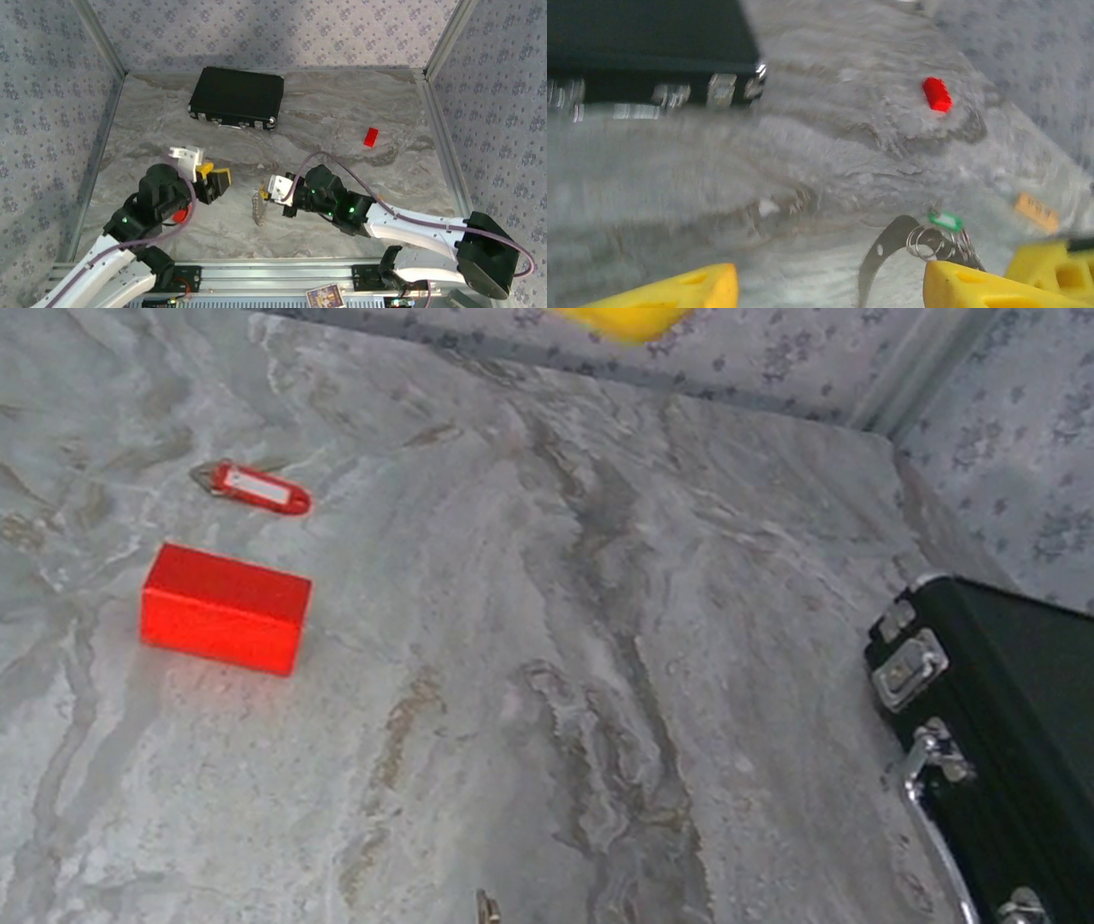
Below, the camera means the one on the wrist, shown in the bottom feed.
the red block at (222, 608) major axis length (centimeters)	6
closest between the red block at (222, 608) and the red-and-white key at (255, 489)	red block
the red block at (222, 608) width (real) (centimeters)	4
